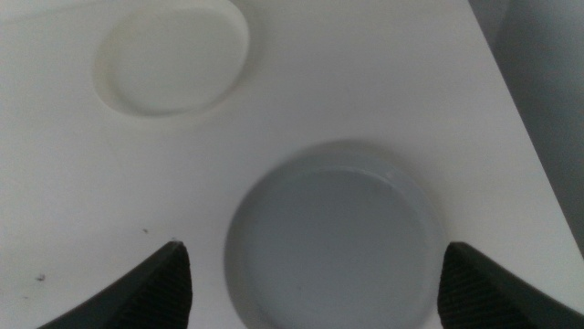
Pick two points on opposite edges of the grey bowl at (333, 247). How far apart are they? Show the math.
Actual span ≈ 19.0 cm
Edge pixels: (227, 235), (445, 235)
Span in pixels = 445 - 227 = 218 px
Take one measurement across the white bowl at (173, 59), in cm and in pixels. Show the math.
Actual span ≈ 18.0 cm
Edge pixels: (95, 58), (246, 58)
Span in pixels = 246 - 95 = 151 px
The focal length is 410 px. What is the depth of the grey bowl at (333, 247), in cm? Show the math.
Distance = focal length · actual span / span in pixels = 410 · 19.0 / 218 = 35.7 cm
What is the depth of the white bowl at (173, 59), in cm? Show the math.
Distance = focal length · actual span / span in pixels = 410 · 18.0 / 151 = 48.9 cm
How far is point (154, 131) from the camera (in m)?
0.440
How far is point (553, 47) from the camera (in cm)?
54.2
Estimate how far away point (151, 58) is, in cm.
48.3
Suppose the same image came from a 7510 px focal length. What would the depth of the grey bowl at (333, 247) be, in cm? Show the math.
Distance = focal length · actual span / span in pixels = 7510 · 19.0 / 218 = 654.5 cm
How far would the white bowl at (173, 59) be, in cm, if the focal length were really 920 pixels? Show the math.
Distance = focal length · actual span / span in pixels = 920 · 18.0 / 151 = 109.7 cm
